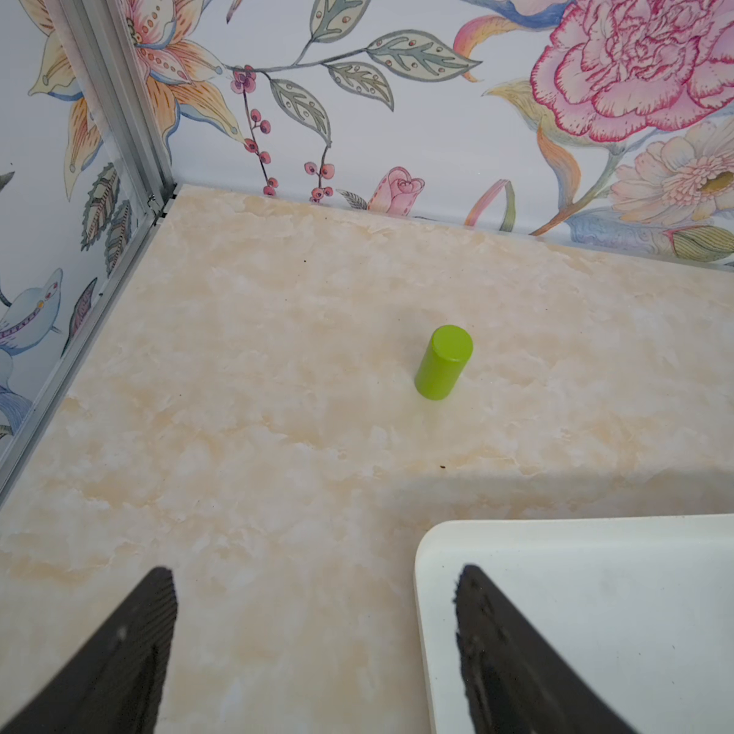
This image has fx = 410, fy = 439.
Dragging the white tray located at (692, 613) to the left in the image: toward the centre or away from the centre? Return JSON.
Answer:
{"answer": "toward the centre"}
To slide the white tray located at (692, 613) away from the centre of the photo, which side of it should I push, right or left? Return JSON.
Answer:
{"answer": "left"}
